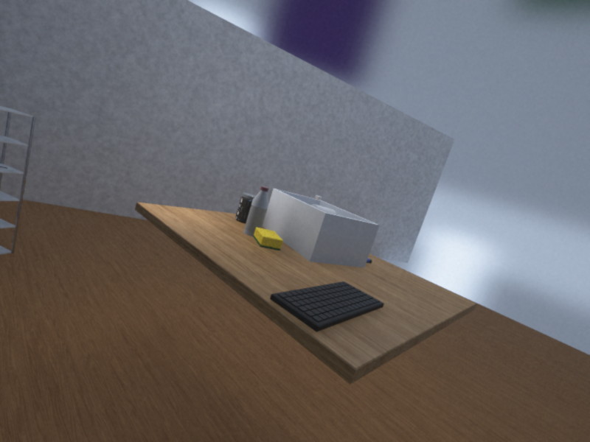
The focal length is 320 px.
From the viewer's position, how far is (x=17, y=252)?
7.269 ft

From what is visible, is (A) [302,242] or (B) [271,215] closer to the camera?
(A) [302,242]

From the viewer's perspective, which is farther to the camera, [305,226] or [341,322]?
[305,226]

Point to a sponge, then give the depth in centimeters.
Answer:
(268,239), 103.2 centimeters

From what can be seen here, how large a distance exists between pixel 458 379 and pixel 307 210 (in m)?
2.112

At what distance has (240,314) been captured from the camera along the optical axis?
2313 mm

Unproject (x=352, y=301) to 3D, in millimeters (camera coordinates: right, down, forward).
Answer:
(138, 193, 752)

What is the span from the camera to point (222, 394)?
1518 millimetres

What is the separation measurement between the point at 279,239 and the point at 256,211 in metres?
0.142

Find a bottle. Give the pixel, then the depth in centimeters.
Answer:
(257, 211), 111.6 centimeters

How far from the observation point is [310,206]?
1083mm

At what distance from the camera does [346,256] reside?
111.8 centimetres

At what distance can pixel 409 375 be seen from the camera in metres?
2.199

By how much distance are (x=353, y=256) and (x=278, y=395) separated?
0.961 metres

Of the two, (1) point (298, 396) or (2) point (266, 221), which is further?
(1) point (298, 396)

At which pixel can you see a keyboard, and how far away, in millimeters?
(326, 304), 686 millimeters

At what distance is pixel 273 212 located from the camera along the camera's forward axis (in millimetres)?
1291

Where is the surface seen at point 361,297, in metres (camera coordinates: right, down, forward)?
(0.166, 0.194, 0.794)

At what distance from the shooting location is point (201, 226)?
1.058 m

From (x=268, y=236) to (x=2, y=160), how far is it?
224.7cm
